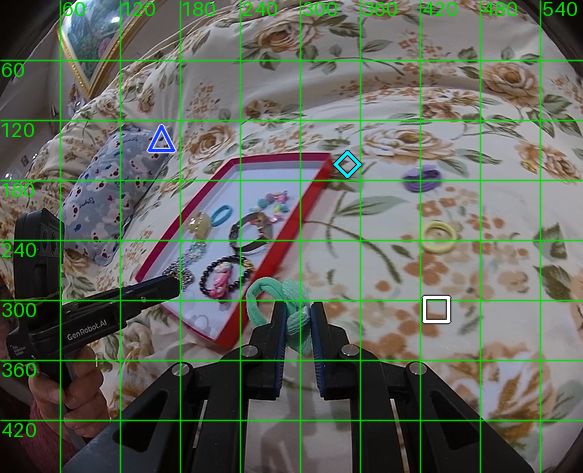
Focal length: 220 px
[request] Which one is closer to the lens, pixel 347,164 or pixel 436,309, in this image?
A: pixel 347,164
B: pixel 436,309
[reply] B
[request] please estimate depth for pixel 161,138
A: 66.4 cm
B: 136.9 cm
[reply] A
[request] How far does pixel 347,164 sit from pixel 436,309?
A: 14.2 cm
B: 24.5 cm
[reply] B
